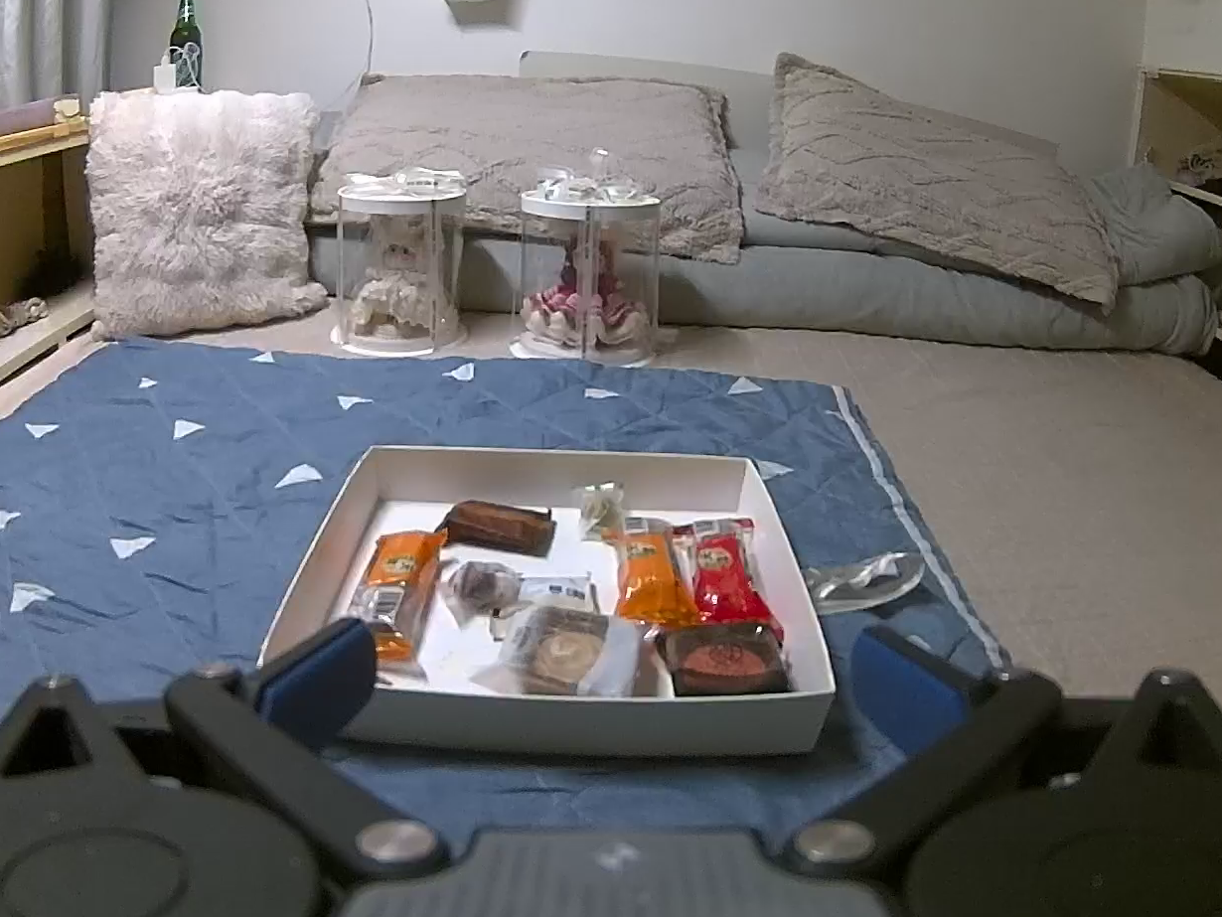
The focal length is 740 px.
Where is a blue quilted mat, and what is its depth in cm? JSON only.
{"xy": [152, 469], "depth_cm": 60.2}
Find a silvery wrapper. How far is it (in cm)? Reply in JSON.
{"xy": [864, 581], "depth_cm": 52.6}
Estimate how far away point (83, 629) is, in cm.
40.6
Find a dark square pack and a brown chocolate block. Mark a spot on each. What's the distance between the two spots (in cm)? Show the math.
Dark square pack: pixel (724, 657), depth: about 42.4 cm
Brown chocolate block: pixel (505, 529), depth: about 56.6 cm
Offset in the image plane: about 16.5 cm
Depth offset = 56.6 - 42.4 = 14.2 cm
Distance = sqrt(offset in the image plane^2 + depth offset^2) = sqrt(16.5^2 + 14.2^2) = 21.8 cm
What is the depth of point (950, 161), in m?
1.18
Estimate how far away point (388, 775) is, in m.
0.35
